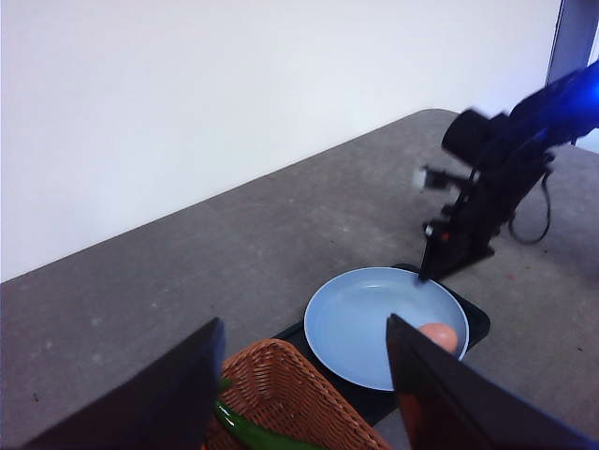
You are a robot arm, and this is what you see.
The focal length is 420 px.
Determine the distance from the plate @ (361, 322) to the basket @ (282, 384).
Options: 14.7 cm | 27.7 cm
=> 14.7 cm
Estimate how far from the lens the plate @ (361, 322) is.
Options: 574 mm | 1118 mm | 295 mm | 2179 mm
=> 574 mm
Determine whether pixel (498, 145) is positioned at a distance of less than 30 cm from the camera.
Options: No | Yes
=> No
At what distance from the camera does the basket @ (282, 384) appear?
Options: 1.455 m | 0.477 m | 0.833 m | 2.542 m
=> 0.477 m
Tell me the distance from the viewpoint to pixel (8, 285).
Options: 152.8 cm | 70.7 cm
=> 70.7 cm
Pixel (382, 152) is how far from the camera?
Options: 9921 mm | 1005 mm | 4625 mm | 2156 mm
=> 1005 mm
